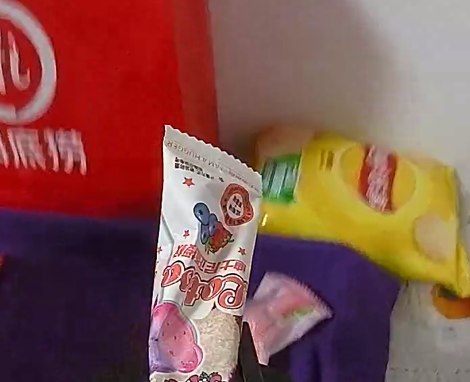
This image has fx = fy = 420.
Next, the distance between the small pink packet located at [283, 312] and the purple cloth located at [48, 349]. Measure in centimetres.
14.7 cm
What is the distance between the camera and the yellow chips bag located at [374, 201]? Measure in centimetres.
28.1 cm
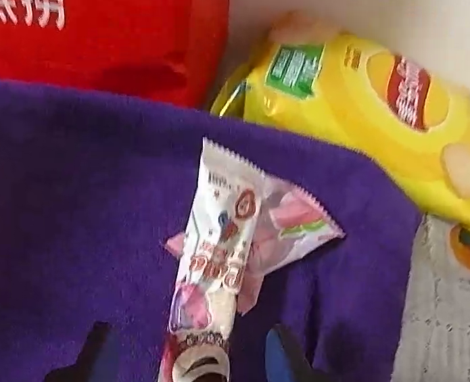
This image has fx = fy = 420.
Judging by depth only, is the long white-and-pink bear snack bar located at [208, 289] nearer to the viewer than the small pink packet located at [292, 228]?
yes
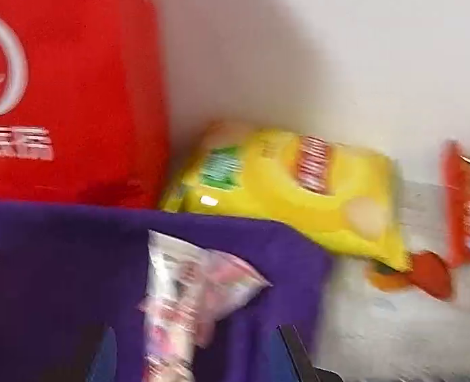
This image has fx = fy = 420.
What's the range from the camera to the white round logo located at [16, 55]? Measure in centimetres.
22.3 cm
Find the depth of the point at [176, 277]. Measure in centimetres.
23.4 cm
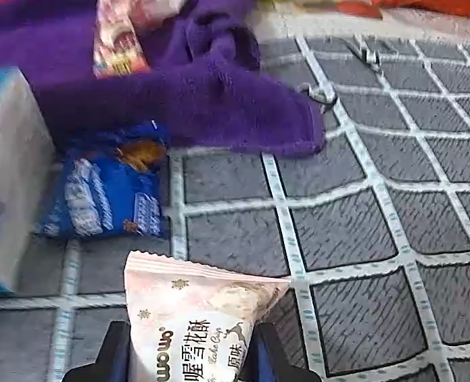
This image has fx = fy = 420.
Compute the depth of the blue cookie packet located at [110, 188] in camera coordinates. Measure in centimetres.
15.8 cm
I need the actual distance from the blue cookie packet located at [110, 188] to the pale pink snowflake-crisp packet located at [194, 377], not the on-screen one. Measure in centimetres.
8.9 cm
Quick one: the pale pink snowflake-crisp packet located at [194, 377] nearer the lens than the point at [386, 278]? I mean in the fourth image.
yes
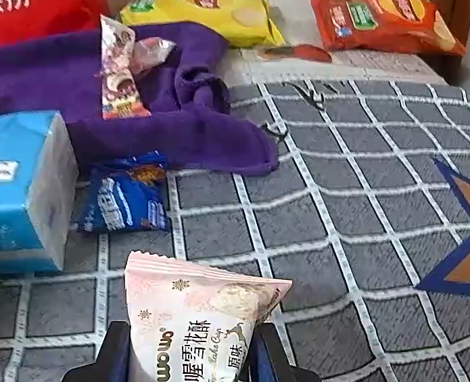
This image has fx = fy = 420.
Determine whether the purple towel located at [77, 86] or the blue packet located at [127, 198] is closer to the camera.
the blue packet
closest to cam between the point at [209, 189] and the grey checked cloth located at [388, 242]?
the grey checked cloth located at [388, 242]
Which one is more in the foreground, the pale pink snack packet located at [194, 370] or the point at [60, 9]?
the pale pink snack packet located at [194, 370]
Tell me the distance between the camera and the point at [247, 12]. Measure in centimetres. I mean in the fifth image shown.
44.2 cm
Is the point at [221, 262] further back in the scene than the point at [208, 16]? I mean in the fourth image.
no
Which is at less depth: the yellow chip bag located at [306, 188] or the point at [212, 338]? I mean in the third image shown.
the point at [212, 338]
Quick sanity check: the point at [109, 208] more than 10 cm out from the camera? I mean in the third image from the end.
yes
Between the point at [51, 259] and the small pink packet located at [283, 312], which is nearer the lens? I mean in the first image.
the small pink packet located at [283, 312]
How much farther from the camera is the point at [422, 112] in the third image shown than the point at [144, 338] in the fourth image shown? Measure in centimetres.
25.7 cm
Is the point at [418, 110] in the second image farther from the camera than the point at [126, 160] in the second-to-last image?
yes
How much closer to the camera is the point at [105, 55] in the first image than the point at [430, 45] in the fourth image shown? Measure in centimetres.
7.8 cm
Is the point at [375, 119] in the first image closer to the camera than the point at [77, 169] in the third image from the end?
no
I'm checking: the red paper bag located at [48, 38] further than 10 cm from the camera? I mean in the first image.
yes
